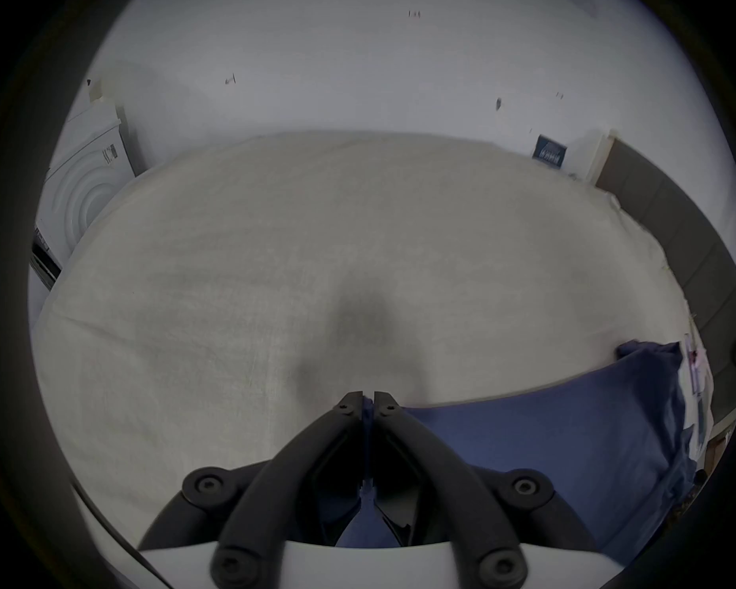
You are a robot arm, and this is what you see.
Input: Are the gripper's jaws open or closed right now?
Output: The gripper is closed.
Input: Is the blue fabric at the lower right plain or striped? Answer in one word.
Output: Plain
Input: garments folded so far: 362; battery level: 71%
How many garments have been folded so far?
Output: 362 garments
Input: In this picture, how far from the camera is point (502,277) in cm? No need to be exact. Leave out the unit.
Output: 20
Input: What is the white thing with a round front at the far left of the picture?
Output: A washing machine
